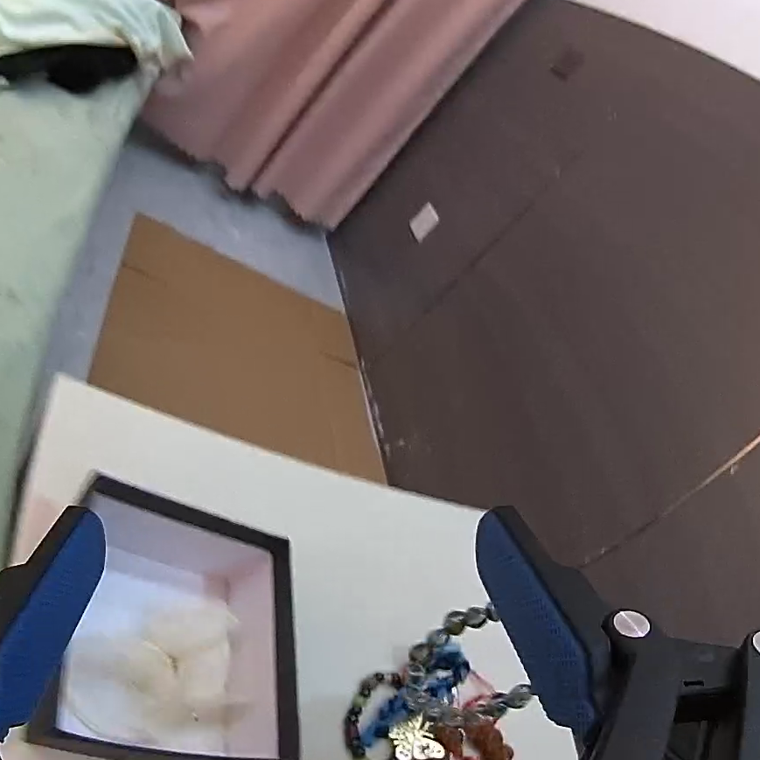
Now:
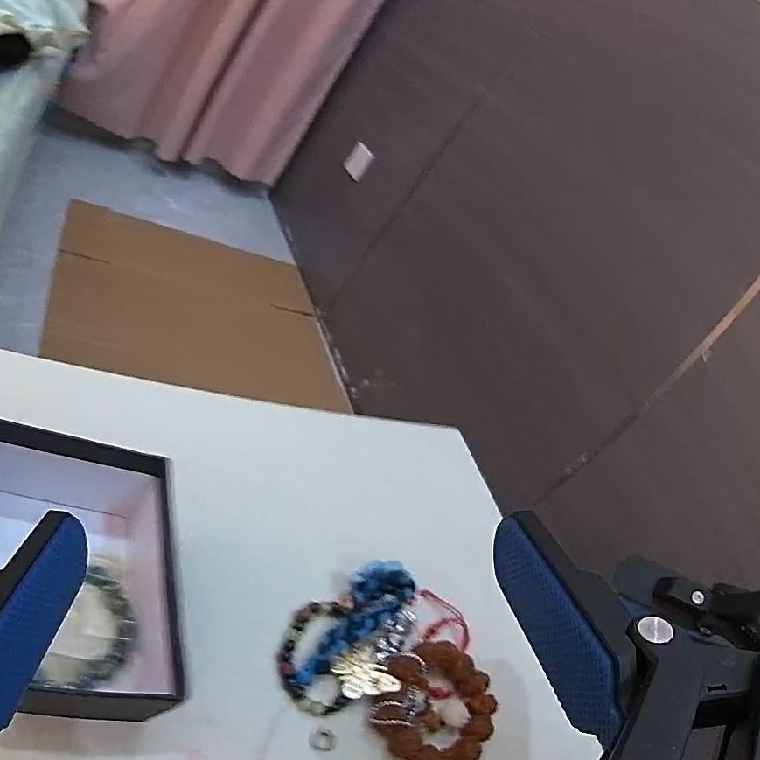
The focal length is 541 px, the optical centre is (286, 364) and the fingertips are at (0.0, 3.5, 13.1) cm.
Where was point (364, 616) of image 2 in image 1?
[422, 689]
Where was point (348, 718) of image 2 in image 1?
out of view
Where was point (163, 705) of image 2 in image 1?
out of view
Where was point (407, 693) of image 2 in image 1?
[447, 759]
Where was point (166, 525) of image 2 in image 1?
[282, 605]
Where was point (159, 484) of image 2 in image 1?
[275, 562]
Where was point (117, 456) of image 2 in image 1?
[238, 530]
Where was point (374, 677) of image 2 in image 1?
[423, 743]
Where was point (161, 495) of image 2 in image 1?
[277, 574]
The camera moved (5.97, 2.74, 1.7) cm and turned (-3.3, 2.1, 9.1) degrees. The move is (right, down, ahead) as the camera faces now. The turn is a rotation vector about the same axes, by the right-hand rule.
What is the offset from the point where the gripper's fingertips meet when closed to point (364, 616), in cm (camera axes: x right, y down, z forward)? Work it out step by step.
Same point in image 1: (422, 689)
Lens distortion: too large to triangulate
Depth ≈ 28.1 cm
Right of the camera ≈ 4.4 cm
Down from the camera ≈ 14.3 cm
From the fingertips = (right, down, depth) - fingertips = (4.4, 14.3, 28.1) - (0.0, 3.5, 13.1) = (4.4, 10.8, 15.0) cm
Between the fingers? no
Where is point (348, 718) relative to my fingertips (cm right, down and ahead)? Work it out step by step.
Same point in image 1: out of view, so can't triangulate
Depth ≈ 24.7 cm
Right of the camera ≈ 3.3 cm
Down from the camera ≈ 19.2 cm
From the fingertips = (right, down, depth) - fingertips = (3.3, 19.2, 24.7) - (0.0, 3.5, 13.1) = (3.3, 15.7, 11.6) cm
Between the fingers? no
